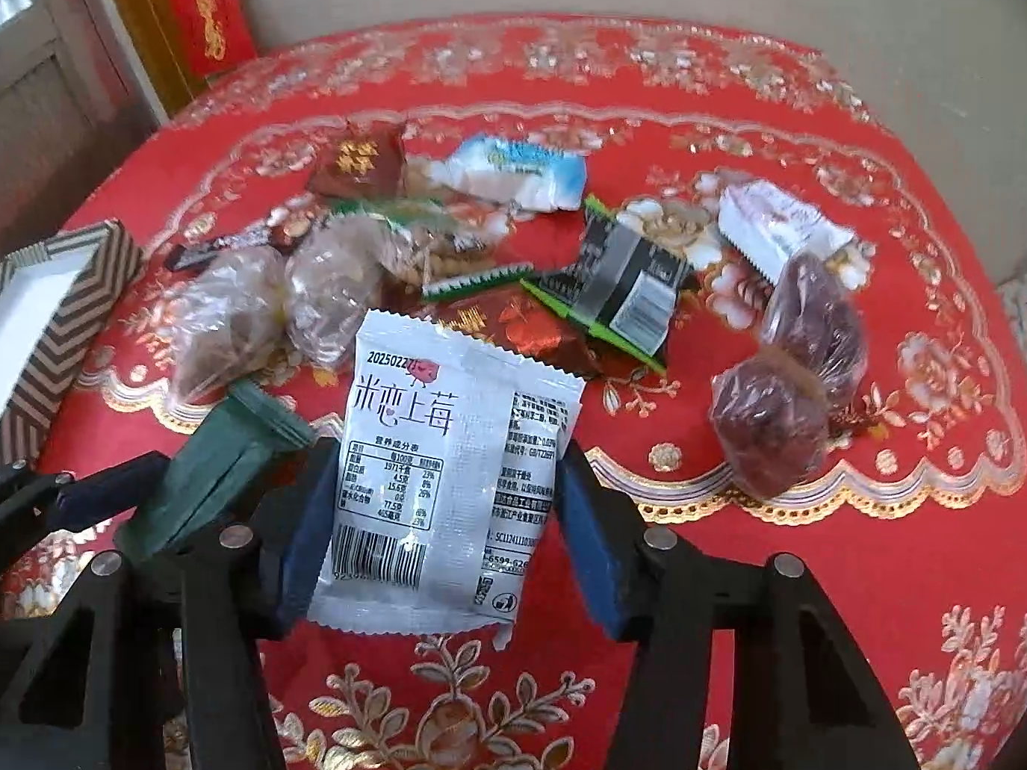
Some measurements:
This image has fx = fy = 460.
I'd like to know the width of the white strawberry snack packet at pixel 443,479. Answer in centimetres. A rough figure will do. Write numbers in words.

Five centimetres.

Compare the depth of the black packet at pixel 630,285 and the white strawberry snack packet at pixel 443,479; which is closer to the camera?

The white strawberry snack packet.

